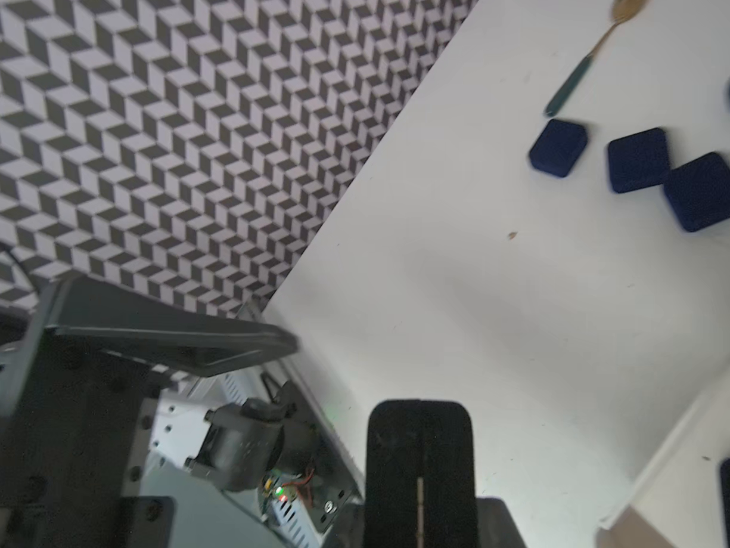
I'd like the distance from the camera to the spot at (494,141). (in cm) 52.8 cm
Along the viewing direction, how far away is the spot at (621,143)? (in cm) 40.5 cm
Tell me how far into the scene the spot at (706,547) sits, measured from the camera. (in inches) 8.7 in
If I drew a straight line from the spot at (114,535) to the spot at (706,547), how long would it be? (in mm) 315 mm
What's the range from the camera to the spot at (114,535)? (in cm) 15.1 cm
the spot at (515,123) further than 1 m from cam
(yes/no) no
